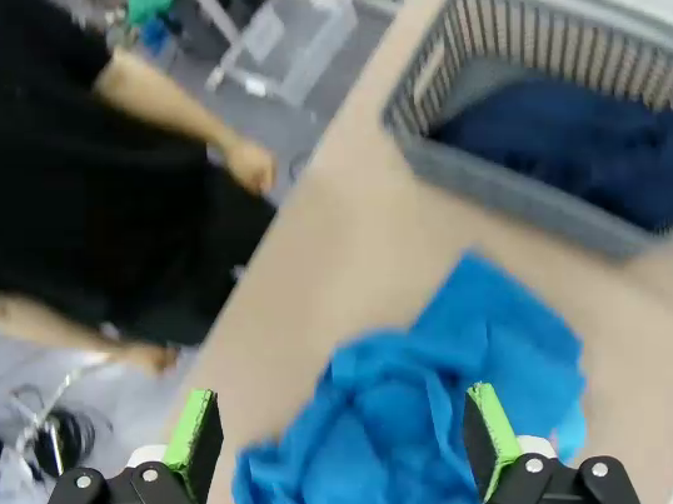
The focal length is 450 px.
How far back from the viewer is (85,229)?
0.495m

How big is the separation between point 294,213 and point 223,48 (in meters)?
1.673

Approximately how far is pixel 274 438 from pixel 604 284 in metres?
0.412

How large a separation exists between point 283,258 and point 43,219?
0.971 feet

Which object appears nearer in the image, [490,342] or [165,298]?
[490,342]

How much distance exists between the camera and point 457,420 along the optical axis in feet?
1.204

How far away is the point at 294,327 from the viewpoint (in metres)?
0.533

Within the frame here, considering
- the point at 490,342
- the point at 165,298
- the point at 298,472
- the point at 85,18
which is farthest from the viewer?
the point at 85,18

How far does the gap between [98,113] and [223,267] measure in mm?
323

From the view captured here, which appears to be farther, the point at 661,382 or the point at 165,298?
the point at 165,298

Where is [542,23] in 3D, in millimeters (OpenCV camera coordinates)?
(230, -252, 424)

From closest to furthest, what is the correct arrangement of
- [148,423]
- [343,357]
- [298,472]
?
[298,472] → [343,357] → [148,423]

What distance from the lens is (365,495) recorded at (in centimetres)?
34.7

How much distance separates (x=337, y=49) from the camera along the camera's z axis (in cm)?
173.7

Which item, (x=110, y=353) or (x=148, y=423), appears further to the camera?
(x=148, y=423)

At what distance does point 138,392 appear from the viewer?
1.607 m

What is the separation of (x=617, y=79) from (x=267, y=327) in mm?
512

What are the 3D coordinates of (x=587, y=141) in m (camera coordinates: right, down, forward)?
(0.254, -0.110, 0.402)

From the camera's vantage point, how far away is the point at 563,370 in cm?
37.0

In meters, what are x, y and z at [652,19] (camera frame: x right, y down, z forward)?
(1.206, -0.875, 1.258)

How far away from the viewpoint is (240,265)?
0.748 m

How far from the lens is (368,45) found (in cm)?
170.0

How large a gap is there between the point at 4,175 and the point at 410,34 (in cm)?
54.8
